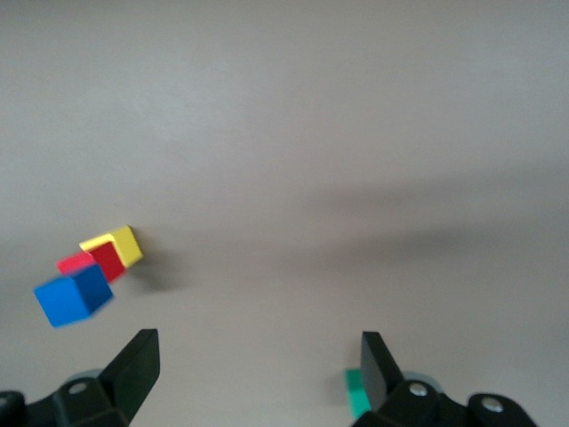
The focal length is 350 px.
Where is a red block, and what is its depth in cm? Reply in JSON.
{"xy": [103, 255], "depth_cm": 43.4}
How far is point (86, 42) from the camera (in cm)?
45.1
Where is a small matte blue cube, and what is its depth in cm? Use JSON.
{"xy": [69, 298], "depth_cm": 37.3}
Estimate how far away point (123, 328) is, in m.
0.542
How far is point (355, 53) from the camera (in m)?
0.435
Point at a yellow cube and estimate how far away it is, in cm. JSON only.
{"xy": [123, 239], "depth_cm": 48.0}
